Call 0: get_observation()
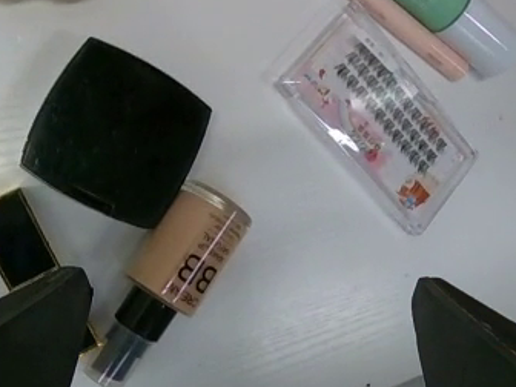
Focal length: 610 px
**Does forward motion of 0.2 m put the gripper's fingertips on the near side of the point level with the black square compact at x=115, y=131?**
no

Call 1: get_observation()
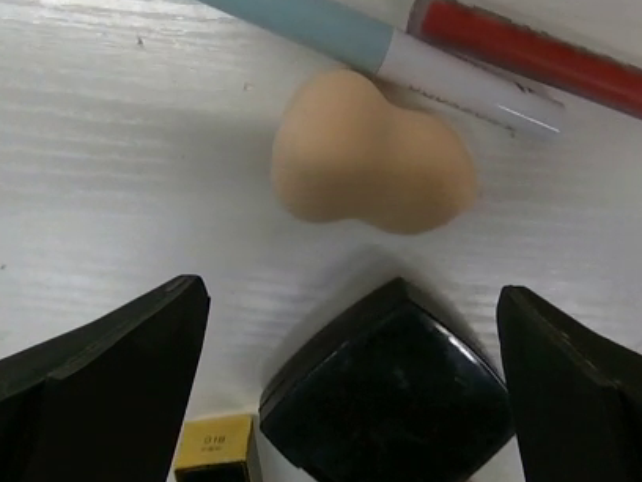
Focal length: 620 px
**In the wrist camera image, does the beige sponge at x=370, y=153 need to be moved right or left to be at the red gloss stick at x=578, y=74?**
right

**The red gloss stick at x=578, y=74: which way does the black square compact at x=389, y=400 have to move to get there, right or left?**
right

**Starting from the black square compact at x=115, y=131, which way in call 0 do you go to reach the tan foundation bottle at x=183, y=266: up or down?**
down

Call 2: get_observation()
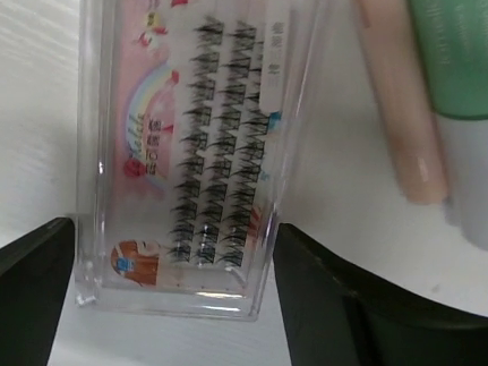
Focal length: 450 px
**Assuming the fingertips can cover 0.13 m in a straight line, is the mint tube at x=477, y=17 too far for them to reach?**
no

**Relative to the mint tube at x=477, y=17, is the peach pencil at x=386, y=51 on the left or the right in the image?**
left

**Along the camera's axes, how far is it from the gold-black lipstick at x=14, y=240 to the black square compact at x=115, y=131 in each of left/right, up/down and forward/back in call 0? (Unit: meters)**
right by 0.037, up by 0.045, forward by 0.016

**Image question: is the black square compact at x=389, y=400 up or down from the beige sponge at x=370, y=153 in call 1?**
down

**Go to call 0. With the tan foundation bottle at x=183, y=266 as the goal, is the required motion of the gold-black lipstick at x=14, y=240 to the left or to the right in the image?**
right

